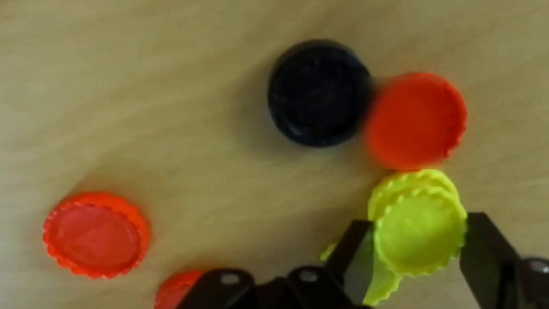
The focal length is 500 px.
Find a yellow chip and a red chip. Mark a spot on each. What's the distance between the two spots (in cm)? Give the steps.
Yellow chip: at (422, 234), depth ≈ 16.6 cm
Red chip: at (418, 123), depth ≈ 16.0 cm
Offset in the image plane ≈ 3.6 cm
Depth offset = 16.6 − 16.0 = 0.6 cm
Total distance = √(offset in the image plane² + depth offset²) = √(3.6² + 0.6²) = 3.6 cm
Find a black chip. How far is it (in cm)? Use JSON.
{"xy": [319, 93], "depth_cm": 14.8}
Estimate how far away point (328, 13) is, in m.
0.142
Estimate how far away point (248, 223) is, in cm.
17.8
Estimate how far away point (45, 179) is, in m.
0.159
